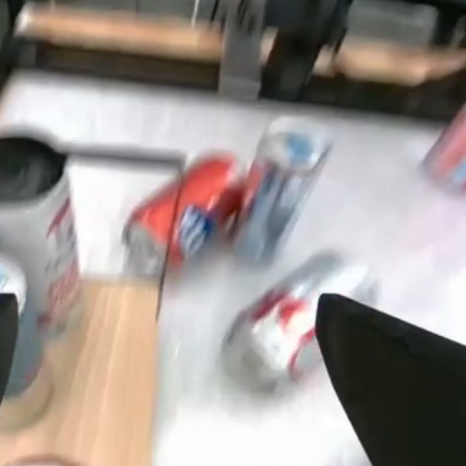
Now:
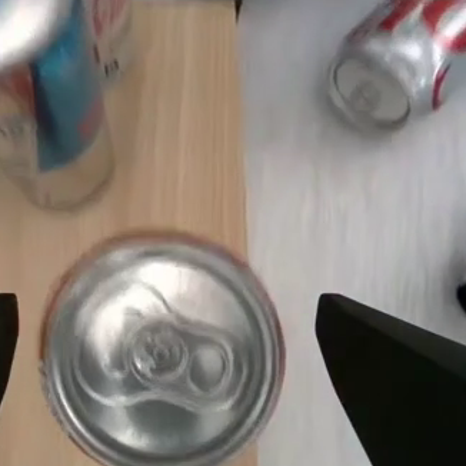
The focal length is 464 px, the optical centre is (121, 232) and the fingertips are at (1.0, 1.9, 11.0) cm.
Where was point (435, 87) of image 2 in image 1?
[290, 367]
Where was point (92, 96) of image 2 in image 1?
[36, 352]
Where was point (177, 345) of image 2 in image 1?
out of view
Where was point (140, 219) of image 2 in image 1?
[65, 451]
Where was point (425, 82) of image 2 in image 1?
[283, 362]
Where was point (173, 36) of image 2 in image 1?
[111, 307]
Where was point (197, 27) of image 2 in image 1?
[129, 304]
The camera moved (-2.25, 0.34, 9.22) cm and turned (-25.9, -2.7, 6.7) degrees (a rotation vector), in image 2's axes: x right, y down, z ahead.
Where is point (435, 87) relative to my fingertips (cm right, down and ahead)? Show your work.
Match in image 1: (290, 367)
Lens distortion: small
Without the rotation = (290, 367) rotated by (25.9, 2.7, -6.7) degrees = (315, 132)
Parallax in x = 315 − 435 = -120 px
Pixels from centre = 315 − 121 = 194 px
Depth = (focal length × move right − pixels from centre × move ahead) ÷ parallax = (464 × (-2.25) − 194 × 9.22) ÷ (-120) = (-1044 − 1788.68) ÷ (-120) = -2832.68 ÷ (-120) = 23.6 cm
Right of the camera ≈ 16.2 cm
Down from the camera ≈ -7.4 cm
Offset = (right, down, depth) − fingertips = (16.2, -7.4, 23.6) − (1.0, 1.9, 11.0) = (15.2, -9.3, 12.6) cm
Is that point where the fingertips would close? no
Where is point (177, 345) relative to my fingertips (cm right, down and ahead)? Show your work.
Match in image 1: out of view, so can't triangulate
Depth ≈ 11.2 cm
Right of the camera = (x − centre x) × depth ÷ focal length = (177 − 121) × 11.2 ÷ 464 = 1.4 cm
Down from the camera = (y − centre y) × depth ÷ focal length = (345 − 232) × 11.2 ÷ 464 = 2.7 cm
Offset = (right, down, depth) − fingertips = (1.4, 2.7, 11.2) − (1.0, 1.9, 11.0) = (0.4, 0.8, 0.2) cm
Is that point where the fingertips would close? yes
